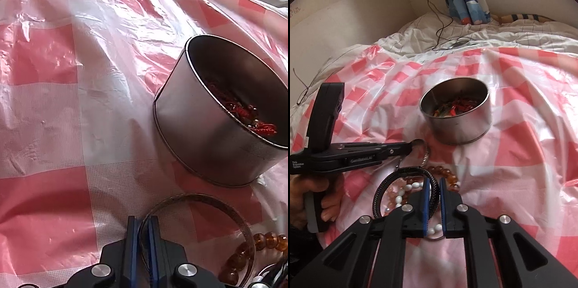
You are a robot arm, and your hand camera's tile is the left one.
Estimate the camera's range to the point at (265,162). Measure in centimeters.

12.7 cm.

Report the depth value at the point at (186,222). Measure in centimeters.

12.3 cm.

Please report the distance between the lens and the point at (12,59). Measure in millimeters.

127 mm.

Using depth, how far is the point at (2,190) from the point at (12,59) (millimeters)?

81 mm.

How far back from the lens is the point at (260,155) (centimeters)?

11.9 cm.

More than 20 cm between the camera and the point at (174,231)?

No.

